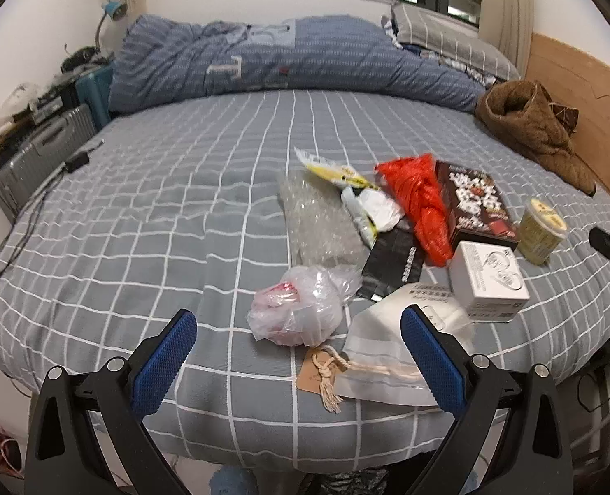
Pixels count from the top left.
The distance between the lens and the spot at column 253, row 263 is 241 mm.
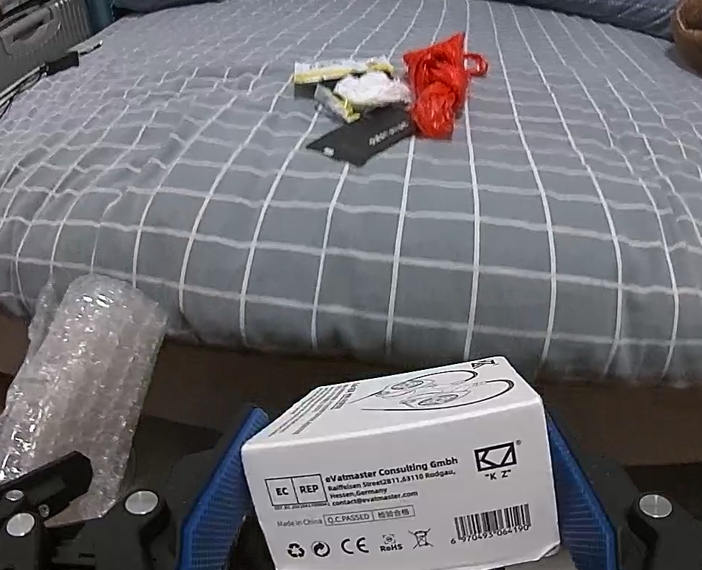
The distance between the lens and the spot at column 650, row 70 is 571 mm.
